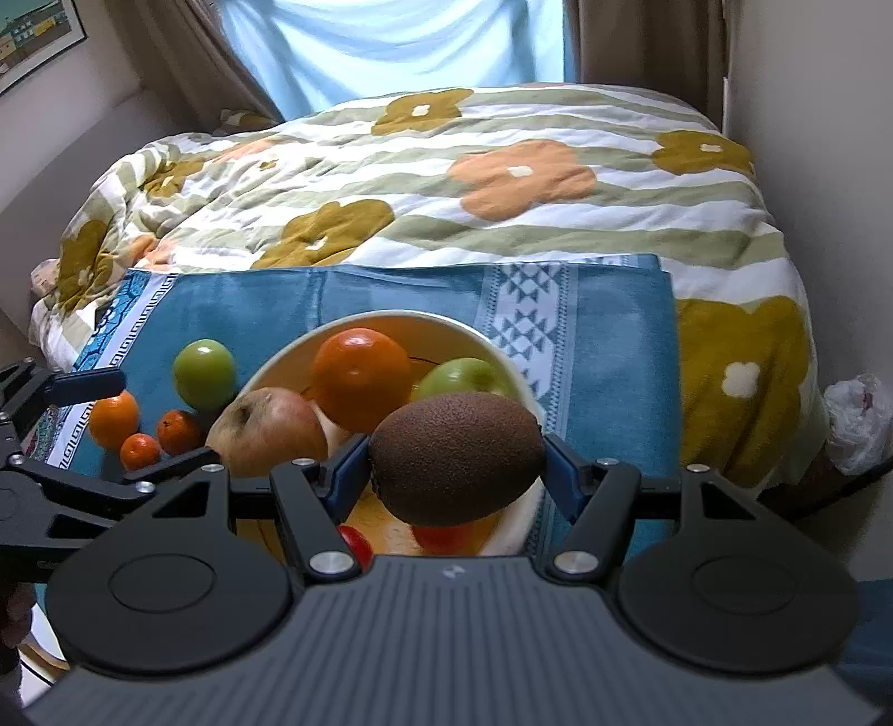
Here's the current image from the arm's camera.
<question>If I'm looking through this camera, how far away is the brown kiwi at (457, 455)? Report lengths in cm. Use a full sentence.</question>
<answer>The brown kiwi at (457, 455) sits 12 centimeters from the camera.</answer>
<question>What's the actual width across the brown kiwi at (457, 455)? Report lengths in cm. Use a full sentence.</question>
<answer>To fit around the brown kiwi at (457, 455), the fingers should spread 6 centimeters.</answer>
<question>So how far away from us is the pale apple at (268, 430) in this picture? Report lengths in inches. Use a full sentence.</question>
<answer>Looking through the camera, the pale apple at (268, 430) is about 8 inches away.</answer>
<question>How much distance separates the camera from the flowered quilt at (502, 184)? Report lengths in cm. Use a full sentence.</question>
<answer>Looking through the camera, the flowered quilt at (502, 184) is about 74 centimeters away.</answer>
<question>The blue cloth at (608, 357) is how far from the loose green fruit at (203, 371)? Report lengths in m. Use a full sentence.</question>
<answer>The loose green fruit at (203, 371) and the blue cloth at (608, 357) sit about 0.29 meters from each other.</answer>
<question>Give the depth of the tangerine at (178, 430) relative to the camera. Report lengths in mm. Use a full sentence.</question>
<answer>The range from the camera to the tangerine at (178, 430) is 263 millimeters.</answer>
